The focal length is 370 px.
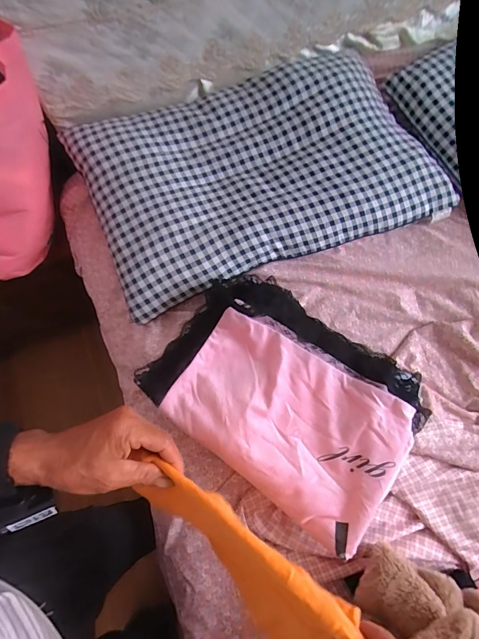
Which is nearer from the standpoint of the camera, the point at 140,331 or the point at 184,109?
the point at 140,331

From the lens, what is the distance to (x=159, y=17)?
2.347 feet

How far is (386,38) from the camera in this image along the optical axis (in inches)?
31.39

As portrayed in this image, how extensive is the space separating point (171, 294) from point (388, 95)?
1.962 feet

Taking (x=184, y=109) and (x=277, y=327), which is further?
(x=184, y=109)

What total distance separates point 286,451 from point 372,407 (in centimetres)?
14.6

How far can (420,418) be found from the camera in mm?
583

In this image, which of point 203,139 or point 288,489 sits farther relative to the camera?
point 203,139

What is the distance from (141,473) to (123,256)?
0.45 meters

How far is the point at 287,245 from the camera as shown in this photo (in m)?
0.69

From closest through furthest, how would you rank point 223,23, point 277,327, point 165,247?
1. point 277,327
2. point 165,247
3. point 223,23

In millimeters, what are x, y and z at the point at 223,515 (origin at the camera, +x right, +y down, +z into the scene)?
(-14, 172, 323)

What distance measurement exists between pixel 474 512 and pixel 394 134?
2.180 ft

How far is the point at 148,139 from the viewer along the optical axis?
0.75 metres

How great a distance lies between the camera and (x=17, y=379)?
123.2 cm

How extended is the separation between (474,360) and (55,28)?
3.144 ft

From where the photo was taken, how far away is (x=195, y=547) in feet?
1.96

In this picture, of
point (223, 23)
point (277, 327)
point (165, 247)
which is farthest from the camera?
point (223, 23)

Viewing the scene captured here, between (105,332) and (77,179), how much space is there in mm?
341

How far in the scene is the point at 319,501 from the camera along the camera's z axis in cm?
52.4

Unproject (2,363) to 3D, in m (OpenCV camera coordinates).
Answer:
(-0.772, 0.142, 1.196)

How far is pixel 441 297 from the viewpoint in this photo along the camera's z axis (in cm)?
68.6

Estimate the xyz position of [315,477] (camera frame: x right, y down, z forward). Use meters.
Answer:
(0.111, 0.230, 0.536)
